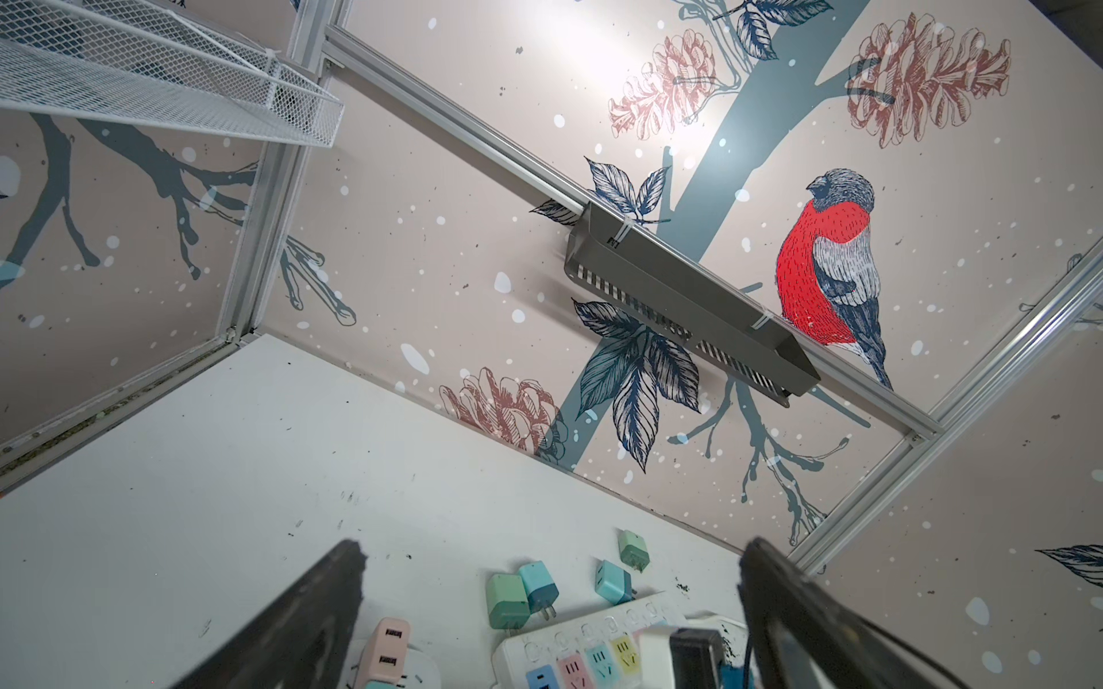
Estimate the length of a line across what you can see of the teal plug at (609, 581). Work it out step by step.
True size: about 5.6 cm
Endpoints: (596, 573), (632, 595)
Size in the image = sqrt((632 - 596)^2 + (595 - 573)^2) = 42 px
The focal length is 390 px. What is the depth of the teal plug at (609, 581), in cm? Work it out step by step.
Depth = focal length * true size / size in the image = 390 * 5.6 / 42 = 52.0 cm
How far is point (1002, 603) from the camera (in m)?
0.585
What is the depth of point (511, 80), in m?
0.553
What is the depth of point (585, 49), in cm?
54.7
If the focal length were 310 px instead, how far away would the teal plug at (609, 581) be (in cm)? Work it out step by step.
Depth = focal length * true size / size in the image = 310 * 5.6 / 42 = 41.3 cm
